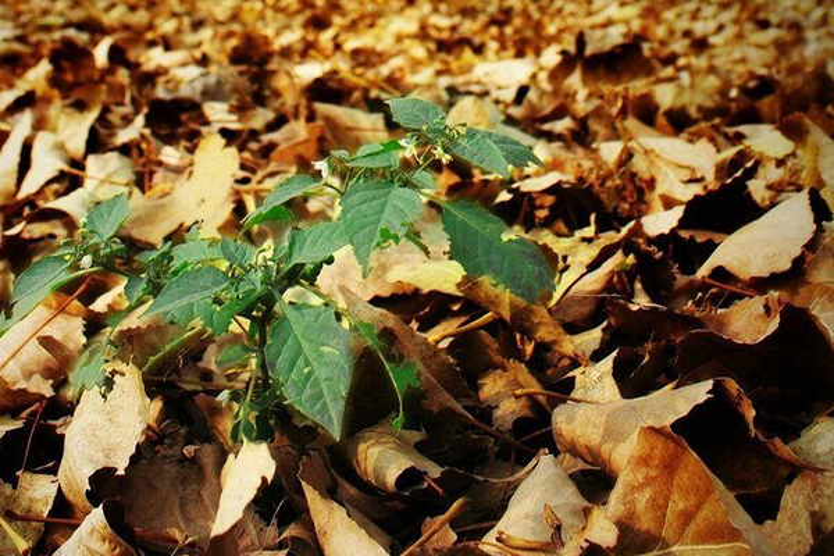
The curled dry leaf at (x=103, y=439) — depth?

53.5 centimetres.

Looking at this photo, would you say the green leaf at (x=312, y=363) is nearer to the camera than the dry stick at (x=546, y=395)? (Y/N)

Y

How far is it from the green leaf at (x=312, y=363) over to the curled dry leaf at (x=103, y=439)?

Close to 12.6 centimetres.

